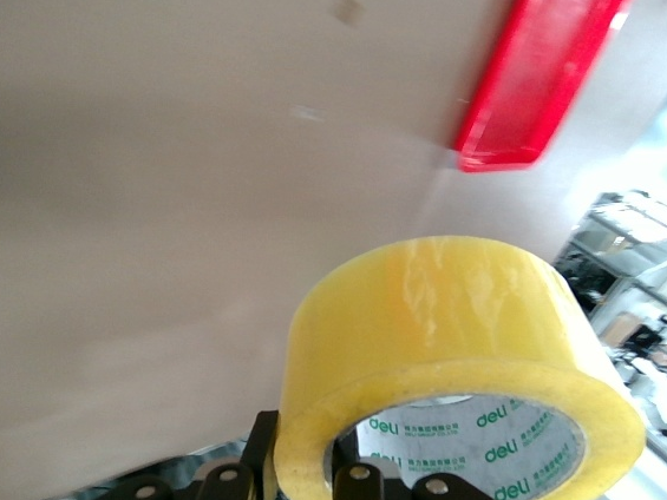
How far would I have to move to get from the spot at pixel (279, 201) to the spot at pixel (329, 262) in a straight line?
A: 17.3 cm B: 6.9 cm C: 27.3 cm D: 10.9 cm

A: 17.3 cm

How far would I have to move to get from the spot at pixel (82, 285) to the spot at pixel (438, 264) in a straight line?
A: 98.0 cm B: 208.4 cm C: 46.1 cm D: 443.1 cm

C: 46.1 cm

How far would I have to move to get from the spot at pixel (334, 315) to the spot at pixel (172, 364) in a straight line?
A: 88.7 cm B: 57.3 cm

B: 57.3 cm

is the spot at pixel (334, 315) nearer to camera compared to the spot at pixel (82, 285)
A: Yes B: No

A: Yes

